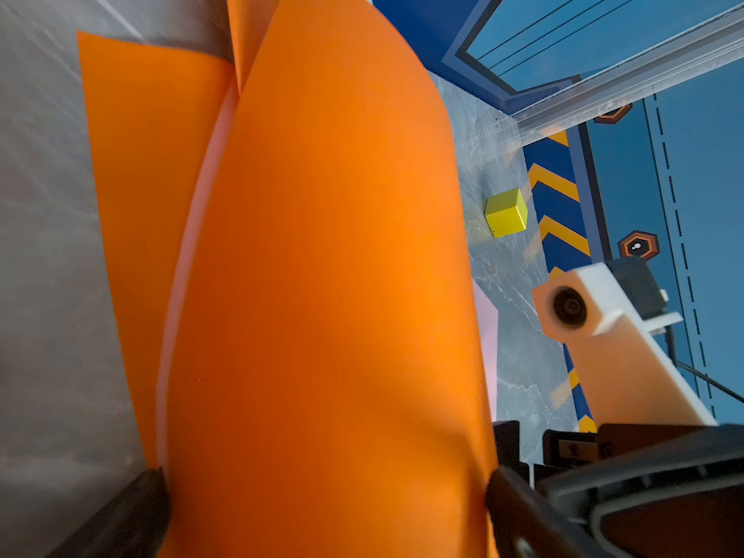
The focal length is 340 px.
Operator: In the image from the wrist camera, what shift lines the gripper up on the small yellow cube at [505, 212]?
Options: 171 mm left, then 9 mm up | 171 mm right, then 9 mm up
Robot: 171 mm right, then 9 mm up
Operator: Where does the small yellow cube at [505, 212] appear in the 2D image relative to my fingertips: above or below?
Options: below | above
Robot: above
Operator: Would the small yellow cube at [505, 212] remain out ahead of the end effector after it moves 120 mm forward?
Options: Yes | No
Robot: Yes
